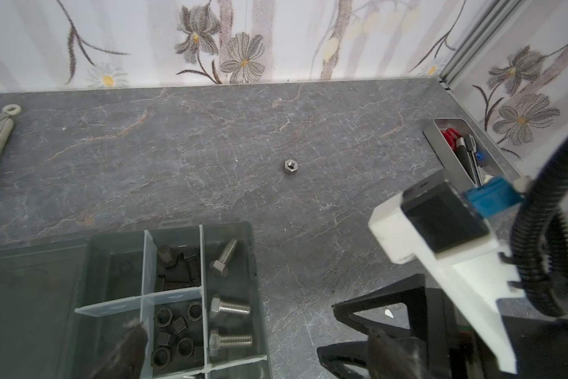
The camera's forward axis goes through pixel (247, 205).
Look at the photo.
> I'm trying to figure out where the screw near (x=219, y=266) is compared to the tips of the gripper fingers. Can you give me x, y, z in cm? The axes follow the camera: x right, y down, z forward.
(-4.6, 2.4, 20.7)
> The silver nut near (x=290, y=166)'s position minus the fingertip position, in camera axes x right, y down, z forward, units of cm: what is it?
(6.5, -11.6, 33.1)
